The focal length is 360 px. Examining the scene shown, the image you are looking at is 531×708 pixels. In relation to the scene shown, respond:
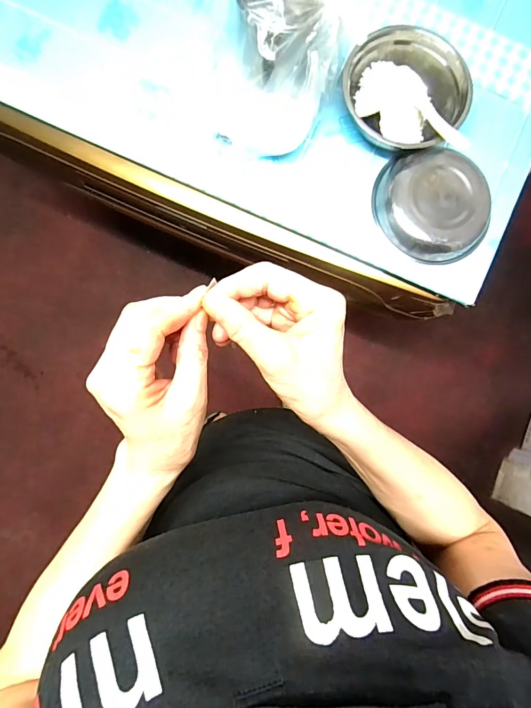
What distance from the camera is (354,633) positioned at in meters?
0.166

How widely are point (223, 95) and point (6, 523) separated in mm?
1408

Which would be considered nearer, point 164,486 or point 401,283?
point 164,486

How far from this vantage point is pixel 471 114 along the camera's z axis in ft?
1.913

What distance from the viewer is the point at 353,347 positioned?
1.319 m

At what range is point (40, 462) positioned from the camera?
49.66 inches

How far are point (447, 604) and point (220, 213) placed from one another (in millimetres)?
588

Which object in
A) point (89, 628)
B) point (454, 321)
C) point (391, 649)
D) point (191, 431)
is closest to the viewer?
point (391, 649)

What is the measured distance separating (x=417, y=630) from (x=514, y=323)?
1420 mm

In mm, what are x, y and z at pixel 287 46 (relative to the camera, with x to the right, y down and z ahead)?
(25, -357, 421)

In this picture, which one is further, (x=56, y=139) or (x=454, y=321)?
(x=454, y=321)

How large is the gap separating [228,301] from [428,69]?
1.934ft

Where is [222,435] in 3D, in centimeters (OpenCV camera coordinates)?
(-4.8, 9.1, 40.6)

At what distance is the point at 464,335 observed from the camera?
1314mm

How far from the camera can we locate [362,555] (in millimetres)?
189

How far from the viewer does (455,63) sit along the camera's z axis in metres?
0.517

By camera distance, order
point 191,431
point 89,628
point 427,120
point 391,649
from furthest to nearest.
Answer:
point 427,120, point 191,431, point 89,628, point 391,649

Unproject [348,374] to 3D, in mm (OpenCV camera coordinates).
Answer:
(299, 72, 1313)

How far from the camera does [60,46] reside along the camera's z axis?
56.2 centimetres

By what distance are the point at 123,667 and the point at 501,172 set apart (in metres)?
0.736

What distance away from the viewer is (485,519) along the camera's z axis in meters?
0.320

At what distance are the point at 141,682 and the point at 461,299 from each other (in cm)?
57.9
